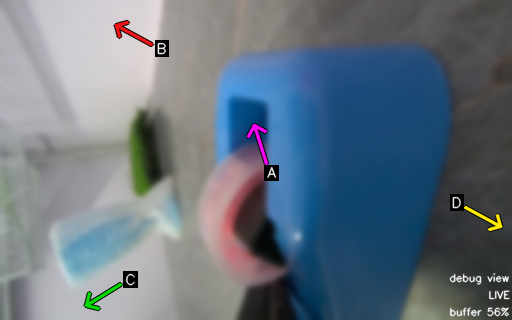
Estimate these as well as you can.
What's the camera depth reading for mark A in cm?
About 7.7 centimetres.
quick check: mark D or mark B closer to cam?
Mark D.
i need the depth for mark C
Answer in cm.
About 71.5 centimetres.
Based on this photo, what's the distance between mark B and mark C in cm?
About 71.8 centimetres.
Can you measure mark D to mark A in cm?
About 7.0 centimetres.
